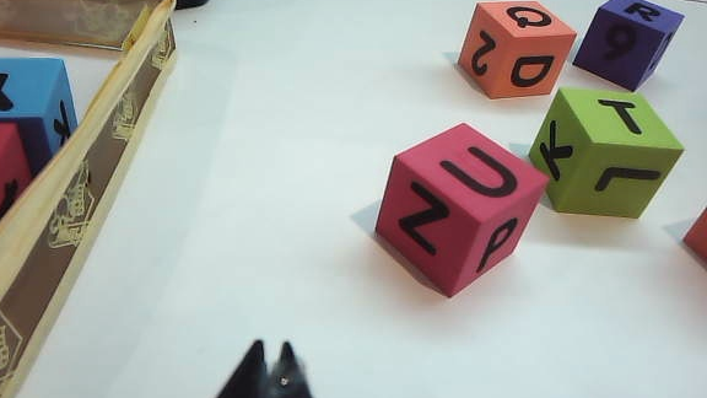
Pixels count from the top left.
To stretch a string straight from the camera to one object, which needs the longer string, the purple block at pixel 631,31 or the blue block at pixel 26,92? the purple block
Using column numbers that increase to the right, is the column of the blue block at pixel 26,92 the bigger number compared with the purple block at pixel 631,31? no
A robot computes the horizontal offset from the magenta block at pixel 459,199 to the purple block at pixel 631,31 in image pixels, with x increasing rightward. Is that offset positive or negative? positive
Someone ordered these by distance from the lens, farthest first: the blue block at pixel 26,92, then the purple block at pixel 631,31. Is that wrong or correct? wrong
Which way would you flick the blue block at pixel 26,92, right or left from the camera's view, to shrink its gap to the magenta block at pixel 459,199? right
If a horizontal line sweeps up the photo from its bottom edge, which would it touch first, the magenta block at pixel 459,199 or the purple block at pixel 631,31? the magenta block
